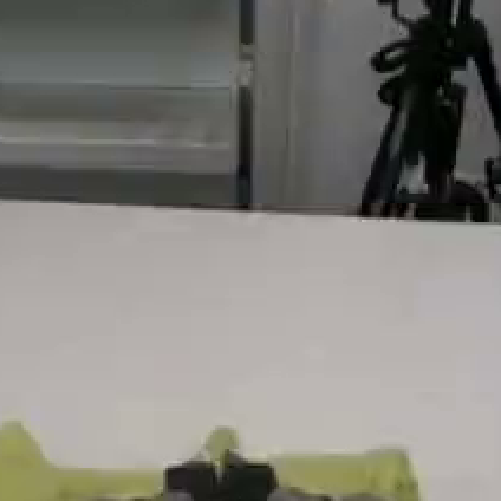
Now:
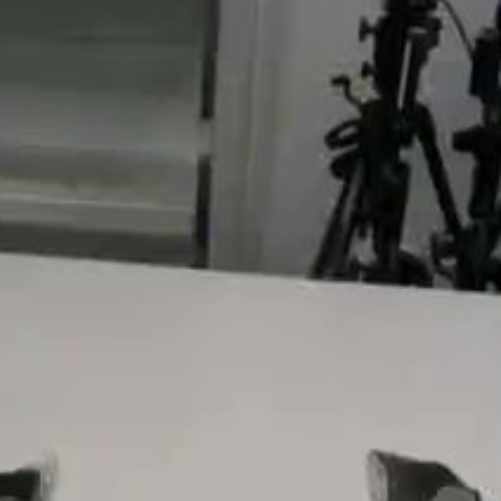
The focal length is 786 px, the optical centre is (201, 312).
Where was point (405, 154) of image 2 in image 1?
[458, 75]
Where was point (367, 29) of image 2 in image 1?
out of view
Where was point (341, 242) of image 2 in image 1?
[390, 172]
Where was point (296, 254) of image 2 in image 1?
[343, 187]
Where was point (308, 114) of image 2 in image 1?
[353, 37]
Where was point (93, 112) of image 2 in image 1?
[126, 46]
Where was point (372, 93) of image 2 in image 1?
[422, 10]
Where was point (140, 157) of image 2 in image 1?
[177, 91]
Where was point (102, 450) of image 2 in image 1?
[148, 418]
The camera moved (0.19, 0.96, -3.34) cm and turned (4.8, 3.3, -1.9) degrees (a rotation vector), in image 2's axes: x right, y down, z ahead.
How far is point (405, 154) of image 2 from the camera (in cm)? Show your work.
Same point in image 1: (458, 75)
Lens distortion: small
With the camera's turn undone = (458, 75) rotated by (-4.8, -3.3, 1.9) degrees = (410, 156)
Disparity in x = 410 - 405 = 5 px, too small to triangulate
Estimated depth: about 106.8 cm
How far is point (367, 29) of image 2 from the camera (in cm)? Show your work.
Same point in image 1: out of view, so can't triangulate
Estimated depth: about 112.8 cm
